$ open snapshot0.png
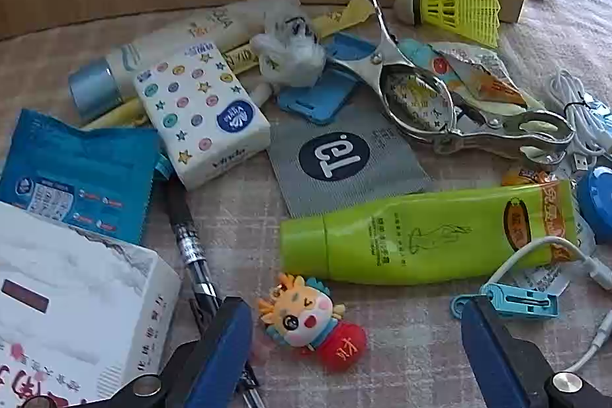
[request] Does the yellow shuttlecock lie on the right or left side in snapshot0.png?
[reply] Right.
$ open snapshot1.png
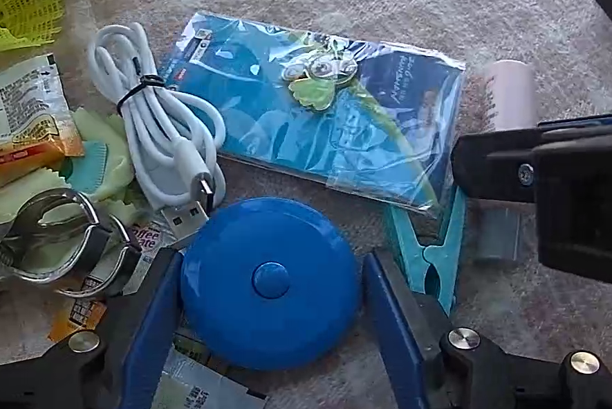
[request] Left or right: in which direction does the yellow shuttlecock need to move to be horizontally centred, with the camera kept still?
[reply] Right.
